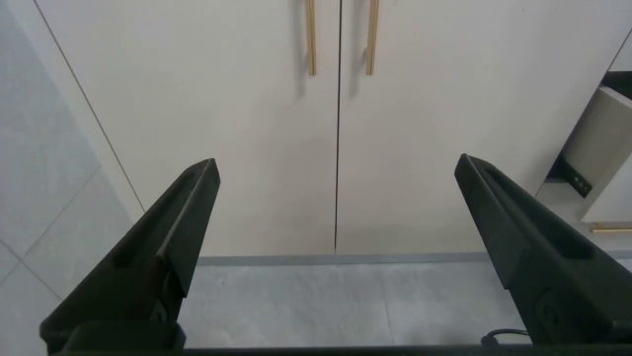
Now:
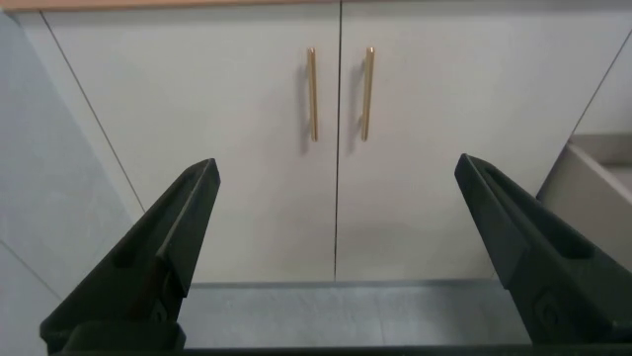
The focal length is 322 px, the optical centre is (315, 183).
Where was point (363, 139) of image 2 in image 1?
[368, 74]
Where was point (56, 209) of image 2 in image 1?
[16, 150]
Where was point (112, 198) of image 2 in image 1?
[88, 151]
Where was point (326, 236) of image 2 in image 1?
[326, 201]
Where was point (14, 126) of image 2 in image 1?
out of view
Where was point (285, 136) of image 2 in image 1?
[280, 76]
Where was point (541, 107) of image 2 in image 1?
[571, 39]
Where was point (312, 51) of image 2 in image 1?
out of view
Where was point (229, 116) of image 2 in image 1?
[216, 49]
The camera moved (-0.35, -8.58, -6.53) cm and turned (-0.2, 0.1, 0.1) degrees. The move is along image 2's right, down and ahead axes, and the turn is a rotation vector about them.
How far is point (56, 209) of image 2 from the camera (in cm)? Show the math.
Match in image 1: (16, 150)
Lens distortion: too large to triangulate
Estimated depth: about 49.7 cm
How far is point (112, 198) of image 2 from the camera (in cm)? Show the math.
Match in image 1: (88, 151)
Lens distortion: small
With the camera's turn undone = (88, 151) rotated by (0.2, -0.1, -0.1) degrees = (87, 150)
Parallax in y = 150 - 198 = -48 px
Pixels from centre = 150 - 183 = -33 px
Depth = (focal length * move down - pixels from centre * move ahead) / parallax = (322 * (-8.58) - (-33) * (-6.53)) / (-48) = (-2762.76 - 215.49) / (-48) = -2978.25 / (-48) = 62.0 cm
